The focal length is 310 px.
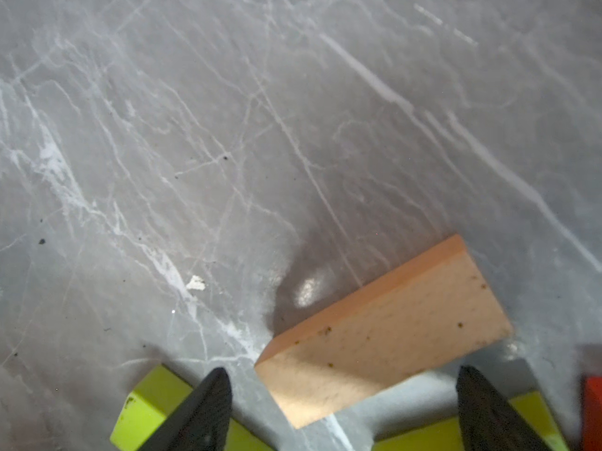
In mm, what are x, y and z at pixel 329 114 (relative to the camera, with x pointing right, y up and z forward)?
(9, 31, 91)

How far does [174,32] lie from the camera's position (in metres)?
0.10

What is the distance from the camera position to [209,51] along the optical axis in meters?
0.10

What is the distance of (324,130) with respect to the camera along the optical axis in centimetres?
9.3

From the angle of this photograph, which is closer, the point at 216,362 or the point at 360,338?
the point at 360,338

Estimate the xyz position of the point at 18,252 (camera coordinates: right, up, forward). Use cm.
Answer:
(-11.8, -1.0, 15.2)

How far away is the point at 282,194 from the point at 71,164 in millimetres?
84

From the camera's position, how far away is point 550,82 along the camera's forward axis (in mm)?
69

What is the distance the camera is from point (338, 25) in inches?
3.28

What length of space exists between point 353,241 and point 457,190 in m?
0.03

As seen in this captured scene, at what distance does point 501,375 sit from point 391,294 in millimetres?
47

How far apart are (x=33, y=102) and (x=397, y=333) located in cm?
14.8

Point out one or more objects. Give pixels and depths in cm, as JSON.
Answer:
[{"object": "plain tan block", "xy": [385, 330], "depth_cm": 8.8}]

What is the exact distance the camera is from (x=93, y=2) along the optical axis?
0.353ft

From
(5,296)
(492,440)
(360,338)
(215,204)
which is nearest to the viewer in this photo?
(492,440)

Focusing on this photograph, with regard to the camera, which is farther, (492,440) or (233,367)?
(233,367)

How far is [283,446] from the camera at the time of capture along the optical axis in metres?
0.13

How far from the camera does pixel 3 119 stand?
0.14m
